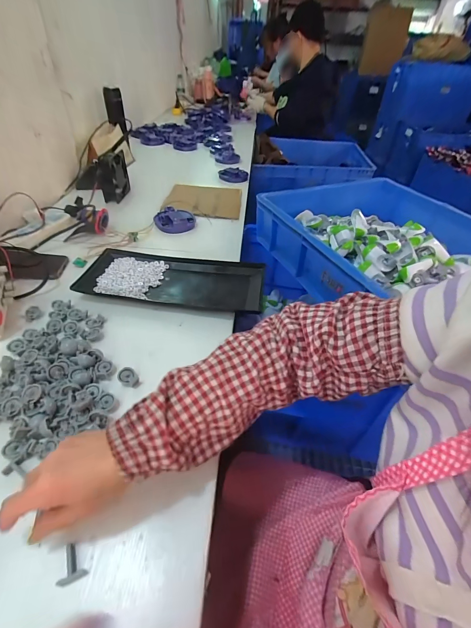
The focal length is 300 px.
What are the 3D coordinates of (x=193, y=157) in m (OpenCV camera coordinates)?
(-0.183, -0.680, 1.279)

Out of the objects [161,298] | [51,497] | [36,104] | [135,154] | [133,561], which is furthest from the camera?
[135,154]

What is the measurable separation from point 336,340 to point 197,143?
4.334 feet

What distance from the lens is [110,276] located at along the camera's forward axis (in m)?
0.588

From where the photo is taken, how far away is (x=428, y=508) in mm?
234

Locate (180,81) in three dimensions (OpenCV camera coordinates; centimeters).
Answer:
(-39.1, -166.1, 210.7)

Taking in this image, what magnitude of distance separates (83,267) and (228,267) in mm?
305

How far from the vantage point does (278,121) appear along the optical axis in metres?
1.911

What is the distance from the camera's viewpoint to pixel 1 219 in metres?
0.693

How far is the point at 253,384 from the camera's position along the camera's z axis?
30.7cm

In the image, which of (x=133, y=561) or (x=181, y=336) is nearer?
(x=133, y=561)

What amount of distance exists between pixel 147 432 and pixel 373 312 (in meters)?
0.244

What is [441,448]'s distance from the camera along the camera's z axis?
21.3 cm

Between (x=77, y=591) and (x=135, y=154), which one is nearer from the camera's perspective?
(x=77, y=591)

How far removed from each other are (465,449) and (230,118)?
221.2 cm

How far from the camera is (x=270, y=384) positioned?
32.8 centimetres

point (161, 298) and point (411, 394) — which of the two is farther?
point (161, 298)

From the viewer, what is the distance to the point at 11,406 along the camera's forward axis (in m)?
0.382

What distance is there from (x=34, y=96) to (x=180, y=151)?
643 millimetres

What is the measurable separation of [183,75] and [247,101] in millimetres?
504

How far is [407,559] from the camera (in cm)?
22.0

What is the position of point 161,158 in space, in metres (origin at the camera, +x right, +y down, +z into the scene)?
(-0.316, -0.662, 1.258)

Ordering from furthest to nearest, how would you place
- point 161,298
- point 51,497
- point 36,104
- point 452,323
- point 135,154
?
point 135,154 → point 36,104 → point 161,298 → point 51,497 → point 452,323
